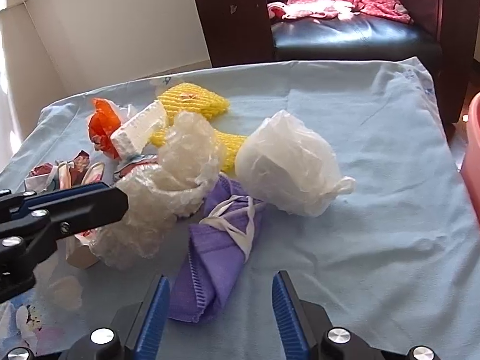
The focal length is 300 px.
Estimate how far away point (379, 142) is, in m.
0.211
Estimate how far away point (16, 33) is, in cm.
102.8
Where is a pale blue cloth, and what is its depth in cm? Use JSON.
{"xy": [387, 234], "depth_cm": 16.0}
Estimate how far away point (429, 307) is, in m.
0.122
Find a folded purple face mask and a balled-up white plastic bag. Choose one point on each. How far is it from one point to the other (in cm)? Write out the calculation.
Folded purple face mask: at (214, 257), depth ≈ 15.3 cm
Balled-up white plastic bag: at (291, 167), depth ≈ 15.5 cm
Gap across the image ≈ 6.3 cm
Depth gap = 15.5 − 15.3 = 0.2 cm
Straight-line distance = √(gap across the image² + depth gap²) = √(6.3² + 0.2²) = 6.3 cm
